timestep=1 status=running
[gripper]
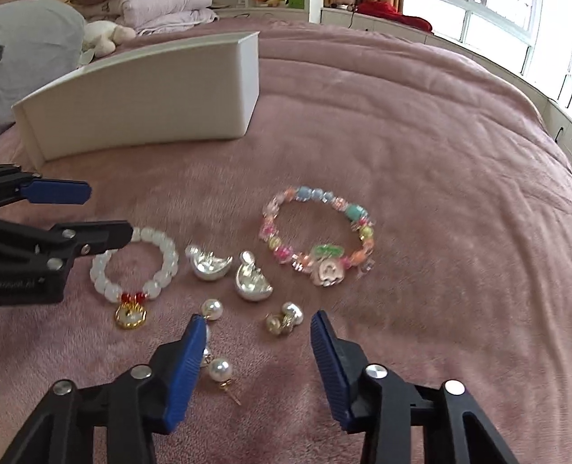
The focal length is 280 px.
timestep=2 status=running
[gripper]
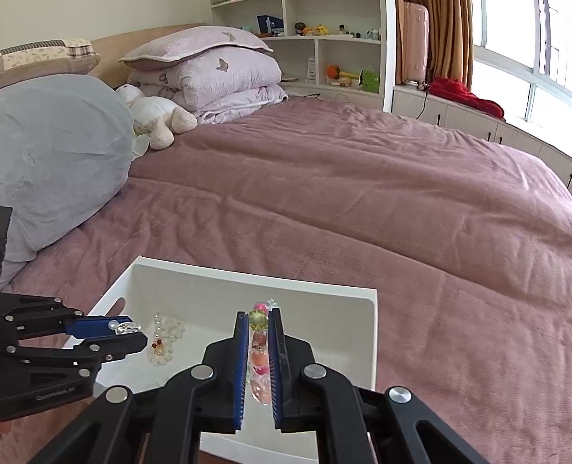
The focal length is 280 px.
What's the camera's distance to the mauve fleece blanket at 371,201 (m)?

0.517 metres

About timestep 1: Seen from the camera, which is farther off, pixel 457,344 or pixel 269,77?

Pixel 269,77

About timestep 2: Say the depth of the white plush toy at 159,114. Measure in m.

0.834 metres

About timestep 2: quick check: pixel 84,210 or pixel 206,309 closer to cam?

Pixel 206,309

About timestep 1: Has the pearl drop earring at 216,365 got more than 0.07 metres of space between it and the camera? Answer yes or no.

Yes

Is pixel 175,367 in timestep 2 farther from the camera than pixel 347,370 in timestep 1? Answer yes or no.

Yes

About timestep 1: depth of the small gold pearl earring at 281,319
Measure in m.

0.140 metres

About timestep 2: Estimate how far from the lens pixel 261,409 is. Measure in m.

0.249 metres

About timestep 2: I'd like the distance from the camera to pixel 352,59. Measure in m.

1.257 metres

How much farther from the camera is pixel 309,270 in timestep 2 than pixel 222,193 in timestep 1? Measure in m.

0.207 metres

